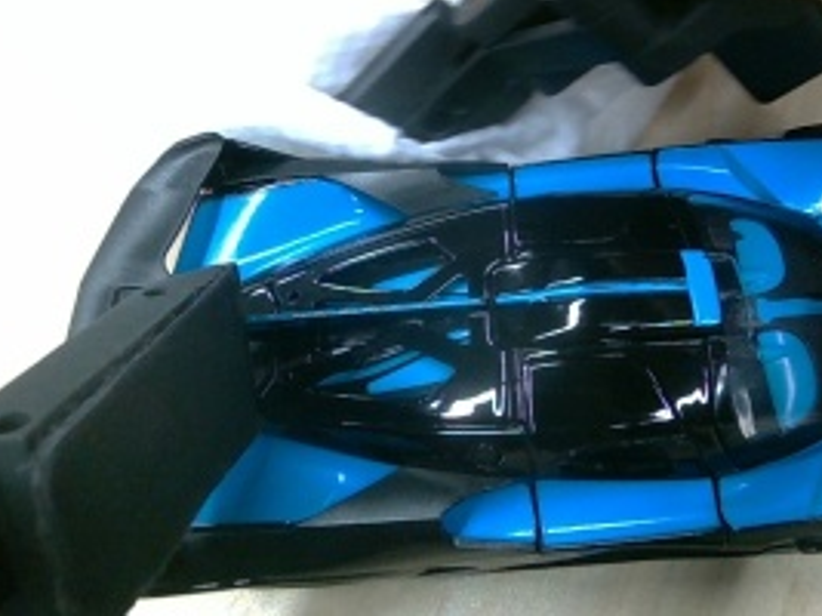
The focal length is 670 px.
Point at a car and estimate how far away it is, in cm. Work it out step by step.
Position in the image: (577, 346)
Opposite edges: (582, 157), (597, 558)
Apparent span = sqrt((597 - 582)^2 + (558 - 157)^2) = 401 px
Physical span ≈ 6.2 cm
Depth = focal length * physical span / apparent span = 670 * 6.2 / 401 = 10.4 cm
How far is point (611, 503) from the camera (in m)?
0.09
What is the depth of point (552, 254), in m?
0.10
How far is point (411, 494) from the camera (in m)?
0.09
